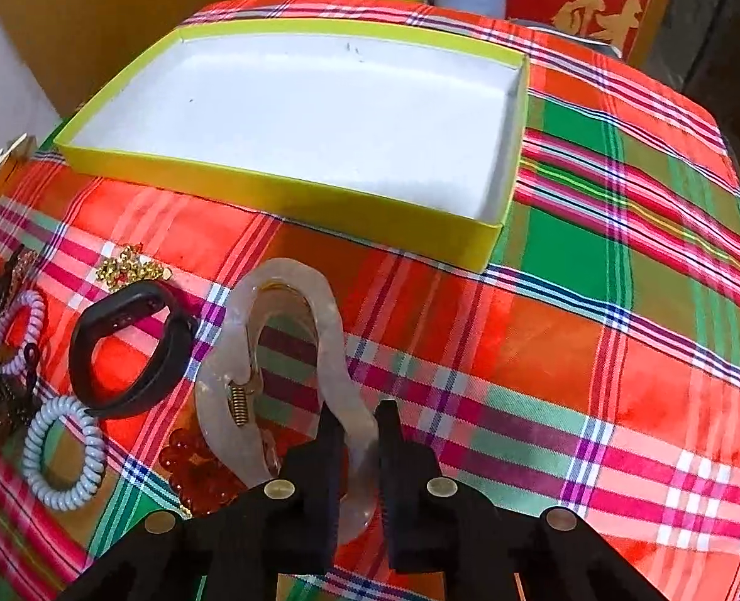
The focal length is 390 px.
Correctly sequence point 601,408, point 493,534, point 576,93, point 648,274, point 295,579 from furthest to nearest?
point 576,93 → point 648,274 → point 601,408 → point 295,579 → point 493,534

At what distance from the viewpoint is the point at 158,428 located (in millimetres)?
134

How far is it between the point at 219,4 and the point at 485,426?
0.502m

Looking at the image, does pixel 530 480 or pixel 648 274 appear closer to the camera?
pixel 530 480

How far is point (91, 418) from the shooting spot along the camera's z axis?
130mm

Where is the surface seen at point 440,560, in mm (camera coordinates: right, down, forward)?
(15, 52, 64)

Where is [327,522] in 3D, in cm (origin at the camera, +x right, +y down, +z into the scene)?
(-0.8, 4.5, 6.9)

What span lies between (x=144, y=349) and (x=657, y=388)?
229 millimetres

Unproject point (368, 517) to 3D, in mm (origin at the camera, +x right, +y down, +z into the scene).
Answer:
(0, 64, 102)

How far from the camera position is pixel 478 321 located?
152 mm

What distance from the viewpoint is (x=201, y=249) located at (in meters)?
0.171

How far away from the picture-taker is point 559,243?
0.168 metres

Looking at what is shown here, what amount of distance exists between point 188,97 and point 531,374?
0.276 meters

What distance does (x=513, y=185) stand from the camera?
5.45 inches

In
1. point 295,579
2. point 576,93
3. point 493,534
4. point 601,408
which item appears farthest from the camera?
point 576,93

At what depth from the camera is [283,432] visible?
0.134 meters

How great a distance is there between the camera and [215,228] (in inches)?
6.95

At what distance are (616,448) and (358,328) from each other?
118 mm

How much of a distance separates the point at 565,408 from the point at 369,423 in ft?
0.272

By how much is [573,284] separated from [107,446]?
218 millimetres

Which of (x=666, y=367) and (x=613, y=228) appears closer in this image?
(x=666, y=367)

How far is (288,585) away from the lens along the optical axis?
10.9cm

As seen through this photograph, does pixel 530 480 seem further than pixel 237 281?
No
